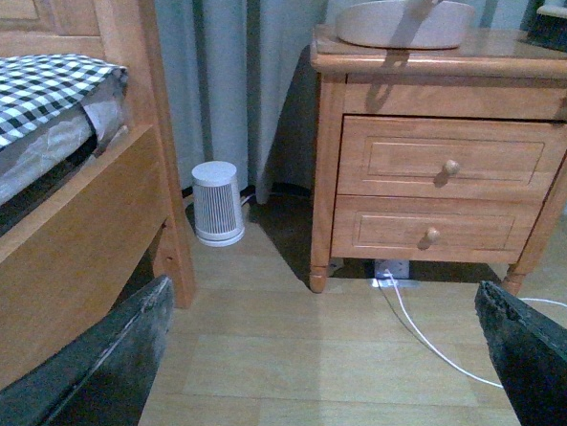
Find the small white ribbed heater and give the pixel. (x=218, y=201)
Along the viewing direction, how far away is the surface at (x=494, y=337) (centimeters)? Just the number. 9.2
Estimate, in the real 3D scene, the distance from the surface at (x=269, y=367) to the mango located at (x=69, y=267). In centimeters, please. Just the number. No mango visible
